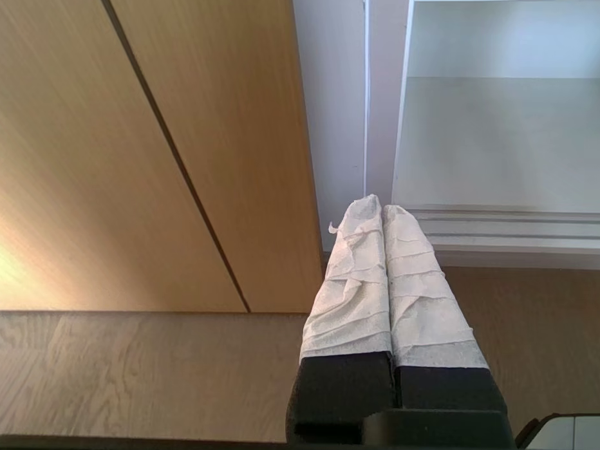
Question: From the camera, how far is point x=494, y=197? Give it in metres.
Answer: It's about 0.909 m away.

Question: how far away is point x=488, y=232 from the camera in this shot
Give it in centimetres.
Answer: Around 85.8 cm.

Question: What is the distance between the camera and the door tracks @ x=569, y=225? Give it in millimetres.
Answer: 844 mm or so.

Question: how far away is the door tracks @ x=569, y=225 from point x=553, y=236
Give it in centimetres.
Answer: It's about 4.8 cm.

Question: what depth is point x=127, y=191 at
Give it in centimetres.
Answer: It's 59.8 cm away.

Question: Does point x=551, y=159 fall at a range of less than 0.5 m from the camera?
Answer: no

